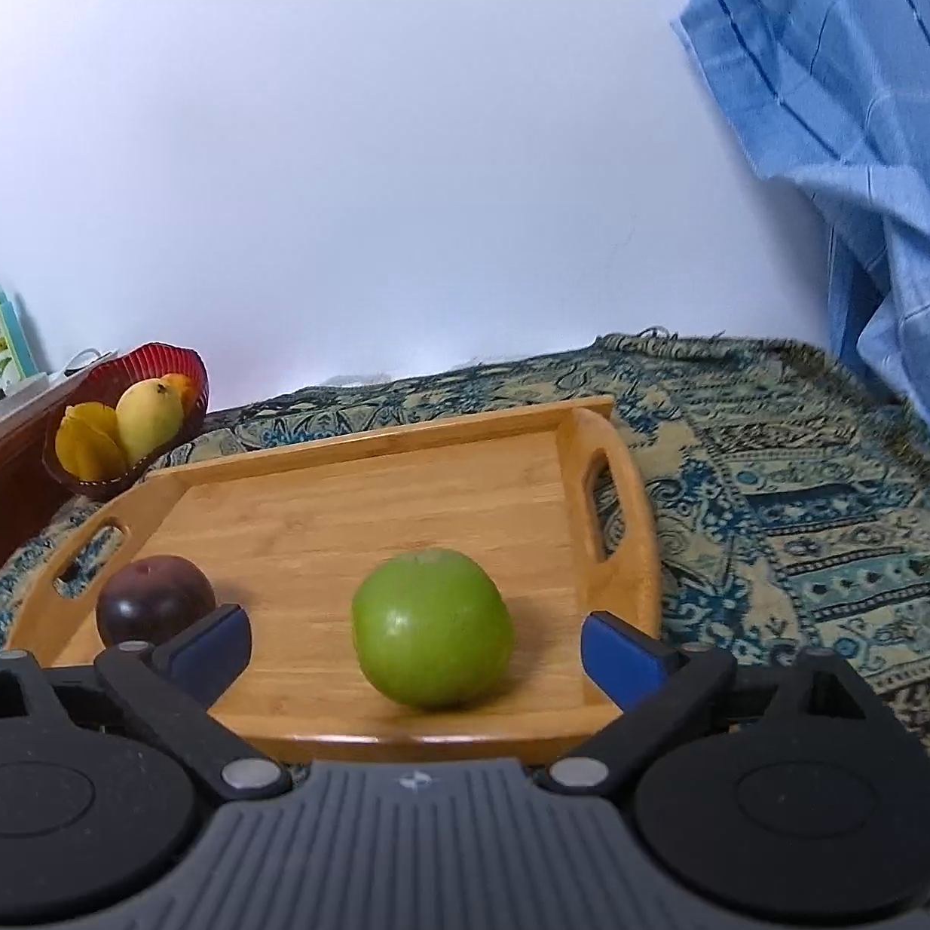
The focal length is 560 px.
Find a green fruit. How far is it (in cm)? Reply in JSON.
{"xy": [430, 616], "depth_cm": 18.4}
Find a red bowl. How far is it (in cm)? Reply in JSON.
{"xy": [104, 385], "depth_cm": 64.0}
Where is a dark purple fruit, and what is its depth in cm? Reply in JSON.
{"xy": [150, 600], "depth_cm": 24.5}
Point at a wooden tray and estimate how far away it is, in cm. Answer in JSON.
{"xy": [288, 528], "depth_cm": 35.5}
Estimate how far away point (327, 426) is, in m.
0.486
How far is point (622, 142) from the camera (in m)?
0.532
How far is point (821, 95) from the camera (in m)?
0.383
